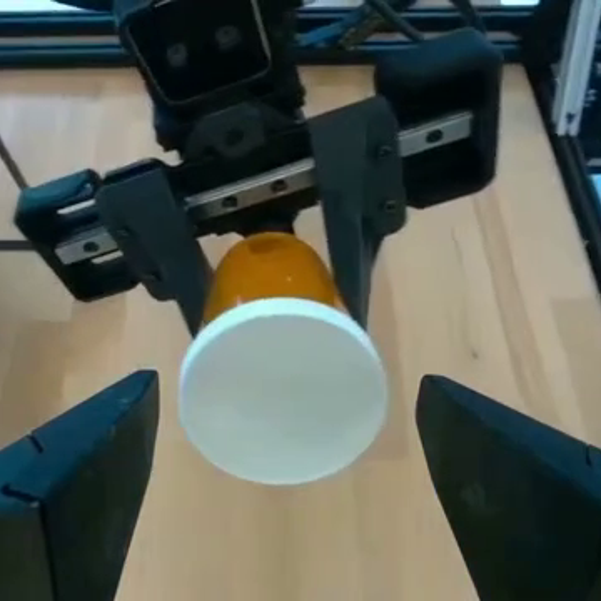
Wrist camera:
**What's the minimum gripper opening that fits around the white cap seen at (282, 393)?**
4.4 centimetres wide.

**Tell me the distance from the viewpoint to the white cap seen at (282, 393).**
The camera is 11.6 centimetres from the white cap seen at (282, 393).

